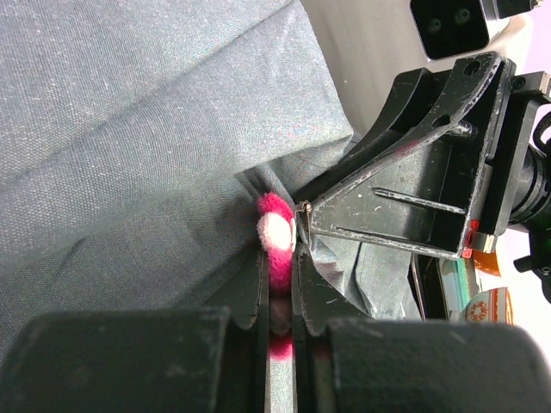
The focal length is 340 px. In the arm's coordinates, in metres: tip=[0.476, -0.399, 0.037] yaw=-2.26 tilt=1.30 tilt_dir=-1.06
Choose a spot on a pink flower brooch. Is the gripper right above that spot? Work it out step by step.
Pink flower brooch: at (275, 227)
Spot straight below the gripper: (262, 252)
Offset right in the image ≈ -0.021 m (measured parallel to the ground, though from here the point appears right of the landing spot)
Offset up in the image ≈ 0.006 m
Image right, in the arm's axes = (cos(yaw), sin(yaw)) = (cos(-2.26), sin(-2.26)) = (-0.636, -0.772)
Image up, in the arm's axes = (-sin(yaw), cos(yaw)) = (0.772, -0.636)
Move = offset right × image right + offset up × image up = -0.021 × (-0.636, -0.772) + 0.006 × (0.772, -0.636) = (0.018, 0.012) m
New position = tip + move = (0.476, -0.399) + (0.018, 0.012) = (0.494, -0.387) m
Distance to move = √(0.018² + 0.012²) = 0.022 m
Lined up (within 0.02 m)? 0.022 ≥ 0.02, so no
